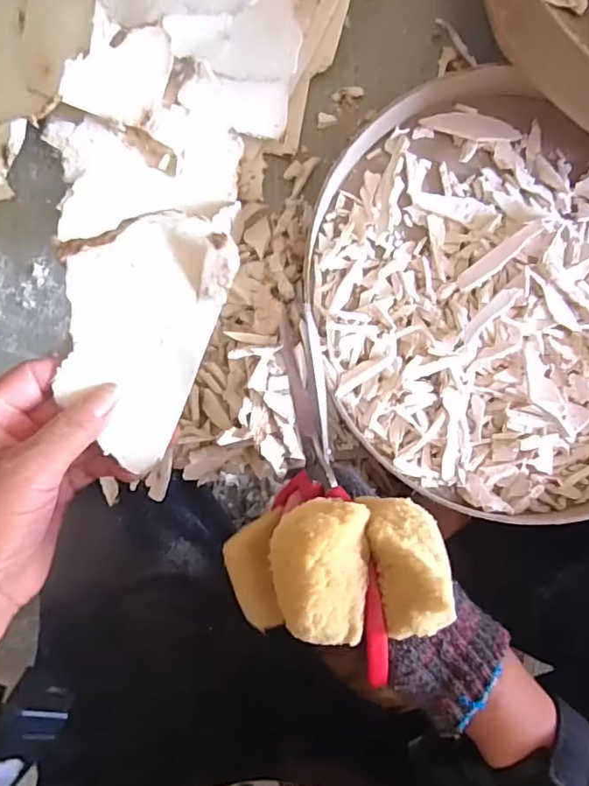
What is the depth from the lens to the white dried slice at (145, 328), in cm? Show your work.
Edge pixels: (194, 216), (104, 453)
Actual size parallel to the image plane ~ 13.1 cm
Size in pixels = sqrt((194 - 104)**2 + (453 - 216)**2) = 254 px
Focal length ~ 540 px
Distance from the camera = focal length * actual size / size in pixels = 540 * 13.1 / 254 = 27.9 cm
